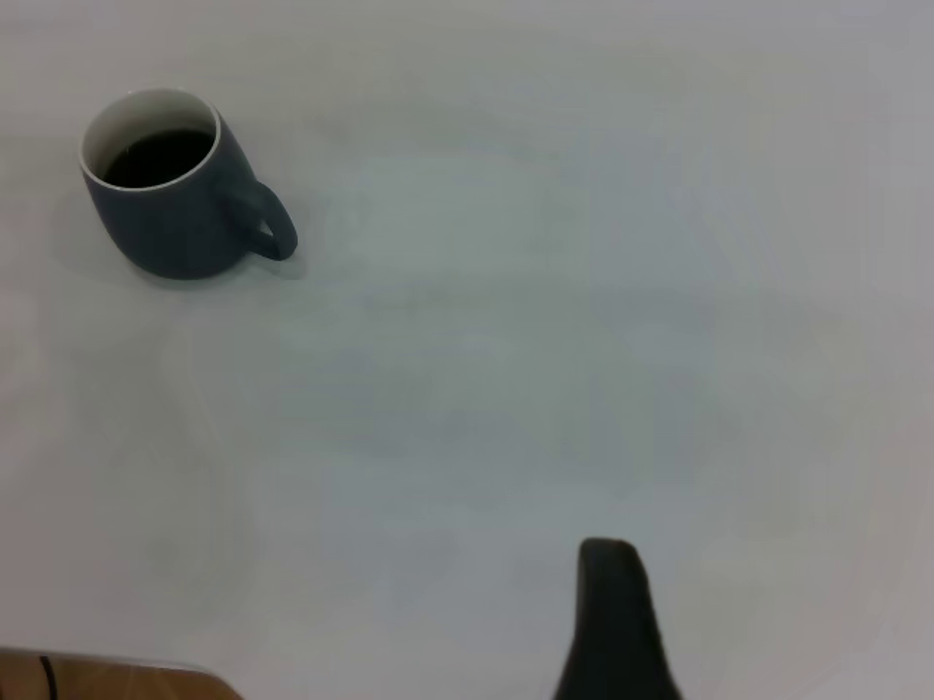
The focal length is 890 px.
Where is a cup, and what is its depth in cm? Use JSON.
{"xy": [183, 226], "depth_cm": 51.8}
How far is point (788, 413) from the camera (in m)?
0.515
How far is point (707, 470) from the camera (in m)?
0.498
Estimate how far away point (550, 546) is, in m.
0.477
